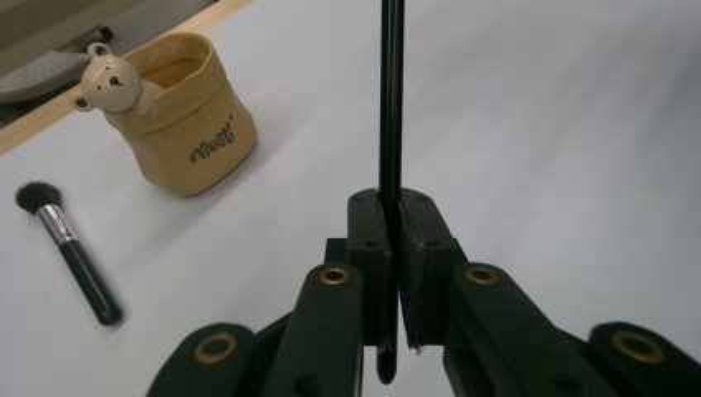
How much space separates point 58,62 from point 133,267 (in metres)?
1.776

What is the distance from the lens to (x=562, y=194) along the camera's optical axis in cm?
20.7

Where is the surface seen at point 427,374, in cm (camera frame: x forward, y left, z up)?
(16.4, -3.5, -8.1)

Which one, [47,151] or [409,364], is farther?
[47,151]

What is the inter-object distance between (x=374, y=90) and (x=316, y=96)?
0.157 feet

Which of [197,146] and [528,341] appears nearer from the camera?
[528,341]

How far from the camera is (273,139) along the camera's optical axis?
27.5cm

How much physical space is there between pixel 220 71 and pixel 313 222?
0.362 feet

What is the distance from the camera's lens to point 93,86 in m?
0.175

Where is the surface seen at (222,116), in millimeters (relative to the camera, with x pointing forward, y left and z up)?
(231, 83, 53)

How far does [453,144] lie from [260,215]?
0.450 feet

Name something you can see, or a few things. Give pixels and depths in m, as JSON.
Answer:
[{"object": "thin handle", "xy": [391, 100], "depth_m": 0.082}, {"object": "cup", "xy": [190, 124], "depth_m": 0.216}]

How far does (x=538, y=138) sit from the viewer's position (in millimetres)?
234

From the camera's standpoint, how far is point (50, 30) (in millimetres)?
1106

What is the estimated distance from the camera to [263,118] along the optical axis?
0.957 feet

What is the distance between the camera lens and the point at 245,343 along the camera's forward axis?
0.056 m

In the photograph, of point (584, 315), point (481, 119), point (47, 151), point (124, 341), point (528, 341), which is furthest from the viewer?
point (47, 151)

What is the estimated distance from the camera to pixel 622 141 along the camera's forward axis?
221 mm
